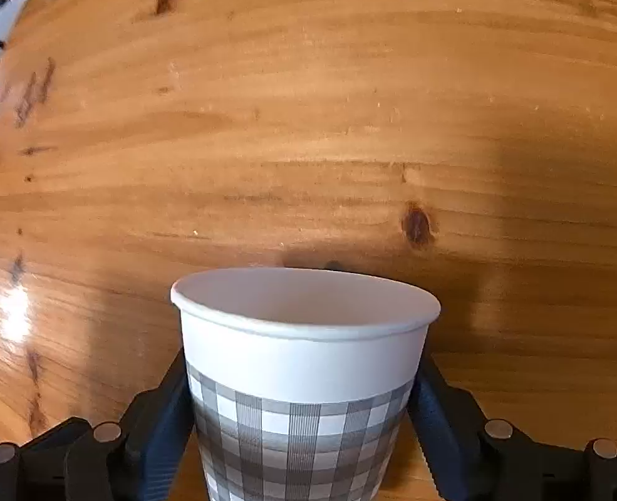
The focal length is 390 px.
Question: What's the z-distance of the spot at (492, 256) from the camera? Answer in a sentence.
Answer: From the lens, the spot at (492, 256) is about 13.6 centimetres away.

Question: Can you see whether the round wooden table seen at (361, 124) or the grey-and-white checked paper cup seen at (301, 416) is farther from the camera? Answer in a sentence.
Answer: Checking the round wooden table seen at (361, 124) against the grey-and-white checked paper cup seen at (301, 416), the farther from the camera turns out to be the round wooden table.

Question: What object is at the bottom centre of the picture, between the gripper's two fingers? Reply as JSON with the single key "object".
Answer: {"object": "cup"}

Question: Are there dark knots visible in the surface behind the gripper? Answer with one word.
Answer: Yes

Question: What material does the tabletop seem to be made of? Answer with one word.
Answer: Wood

